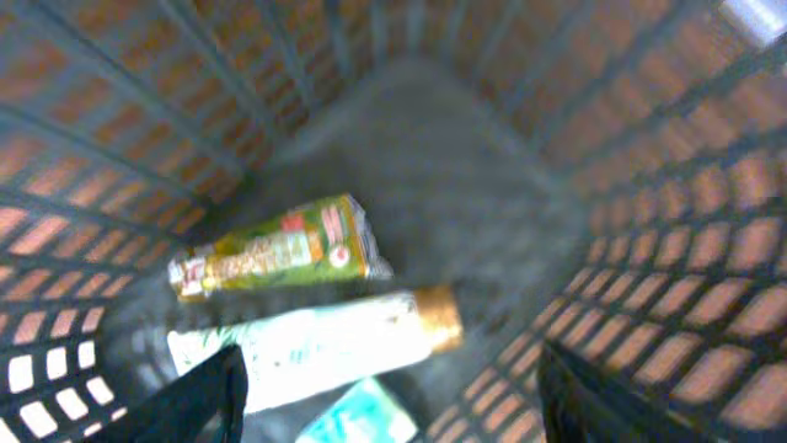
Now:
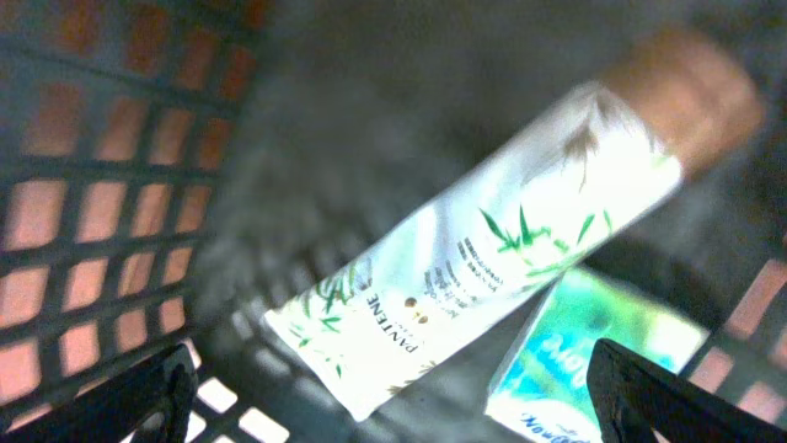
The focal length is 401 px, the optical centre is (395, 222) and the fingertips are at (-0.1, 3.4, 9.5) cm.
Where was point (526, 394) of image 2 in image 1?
[320, 441]
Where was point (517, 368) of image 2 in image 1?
[321, 425]
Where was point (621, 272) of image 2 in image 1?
[394, 388]
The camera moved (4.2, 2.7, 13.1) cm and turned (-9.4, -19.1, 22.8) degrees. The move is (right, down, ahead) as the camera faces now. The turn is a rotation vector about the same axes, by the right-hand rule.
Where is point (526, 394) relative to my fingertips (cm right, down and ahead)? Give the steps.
In image 1: (320, 441)
Lens distortion: small
Corrected for the turn = (320, 441) rotated by (9.4, 19.1, -22.8) degrees = (527, 353)
Parallax in y = 353 − 394 = -41 px
Pixels from centre = 353 − 222 = 131 px
Depth = (focal length × move down − pixels from centre × move ahead) ÷ parallax = (401 × 2.7 − 131 × 13.1) ÷ (-41) = (1082.7 − 1716.1) ÷ (-41) = -633.4 ÷ (-41) = 15.4 cm
Right of the camera = (x − centre x) × depth ÷ focal length = (526 − 395) × 15.4 ÷ 401 = 5.0 cm
Down from the camera = (y − centre y) × depth ÷ focal length = (394 − 222) × 15.4 ÷ 401 = 6.6 cm
Offset = (right, down, depth) − fingertips = (5.0, 6.6, 15.4) − (-0.1, 3.4, 9.5) = (5.1, 3.2, 5.9) cm
Between the fingers? no
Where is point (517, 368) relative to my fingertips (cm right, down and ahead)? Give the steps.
In image 1: (321, 425)
Lens distortion: small
Corrected for the turn = (321, 425) rotated by (9.4, 19.1, -22.8) degrees = (522, 339)
Parallax in y = 339 − 368 = -29 px
Pixels from centre = 339 − 222 = 117 px
Depth = (focal length × move down − pixels from centre × move ahead) ÷ parallax = (401 × 2.7 − 117 × 13.1) ÷ (-29) = (1082.7 − 1532.7) ÷ (-29) = -450 ÷ (-29) = 15.5 cm
Right of the camera = (x − centre x) × depth ÷ focal length = (517 − 395) × 15.5 ÷ 401 = 4.7 cm
Down from the camera = (y − centre y) × depth ÷ focal length = (368 − 222) × 15.5 ÷ 401 = 5.6 cm
Offset = (right, down, depth) − fingertips = (4.7, 5.6, 15.5) − (-0.1, 3.4, 9.5) = (4.8, 2.2, 6.0) cm
Between the fingers? no
